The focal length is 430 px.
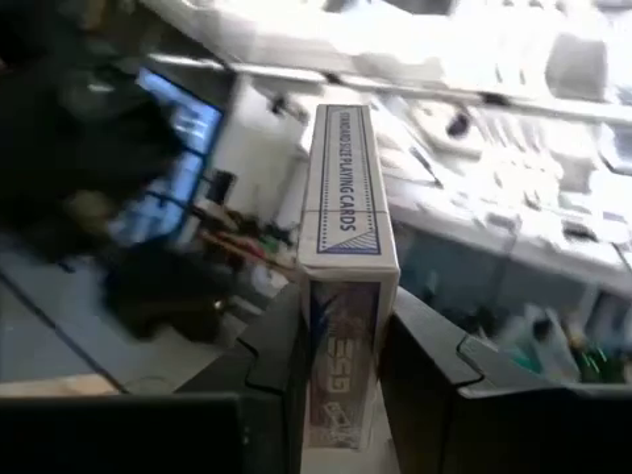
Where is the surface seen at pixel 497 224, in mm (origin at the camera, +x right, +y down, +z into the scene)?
(1750, -122, 4167)

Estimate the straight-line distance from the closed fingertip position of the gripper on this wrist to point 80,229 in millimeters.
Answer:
146

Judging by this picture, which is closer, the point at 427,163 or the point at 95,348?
the point at 95,348

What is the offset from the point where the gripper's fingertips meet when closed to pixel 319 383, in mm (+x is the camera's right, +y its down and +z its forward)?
(-7, 12, -21)

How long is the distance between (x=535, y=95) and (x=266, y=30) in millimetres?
2327

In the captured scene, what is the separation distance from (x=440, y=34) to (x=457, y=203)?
5.612 ft

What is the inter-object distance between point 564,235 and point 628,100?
1.424m

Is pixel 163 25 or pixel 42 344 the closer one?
pixel 42 344

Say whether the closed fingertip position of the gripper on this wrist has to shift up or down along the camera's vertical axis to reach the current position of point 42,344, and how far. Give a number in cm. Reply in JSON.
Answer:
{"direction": "down", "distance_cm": 63.9}

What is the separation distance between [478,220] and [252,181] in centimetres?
230.4

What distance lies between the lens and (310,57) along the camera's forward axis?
12.754 ft

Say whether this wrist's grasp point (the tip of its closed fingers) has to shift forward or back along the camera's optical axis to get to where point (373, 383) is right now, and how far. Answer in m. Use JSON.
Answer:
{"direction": "back", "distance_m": 0.020}

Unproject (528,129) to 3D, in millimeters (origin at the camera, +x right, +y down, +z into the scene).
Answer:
(1757, -888, 3552)

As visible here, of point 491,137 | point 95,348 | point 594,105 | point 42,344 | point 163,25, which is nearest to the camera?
point 42,344

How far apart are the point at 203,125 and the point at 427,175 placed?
2.367m

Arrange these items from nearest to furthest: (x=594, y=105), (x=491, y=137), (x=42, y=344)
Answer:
(x=42, y=344), (x=594, y=105), (x=491, y=137)

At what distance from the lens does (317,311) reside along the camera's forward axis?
8.0cm

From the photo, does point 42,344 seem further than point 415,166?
No

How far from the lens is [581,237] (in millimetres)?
3912

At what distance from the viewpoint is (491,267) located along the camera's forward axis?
408.6 cm

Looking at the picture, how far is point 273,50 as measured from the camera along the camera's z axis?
4030 mm

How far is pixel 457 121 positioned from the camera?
3889 millimetres

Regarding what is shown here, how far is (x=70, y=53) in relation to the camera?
16.9 cm

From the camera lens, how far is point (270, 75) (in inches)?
171.57

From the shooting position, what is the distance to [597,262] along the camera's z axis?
3808mm

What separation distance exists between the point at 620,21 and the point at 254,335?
3285 millimetres

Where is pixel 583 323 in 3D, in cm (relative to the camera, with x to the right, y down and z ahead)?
(225.4, 72.6, 362.2)
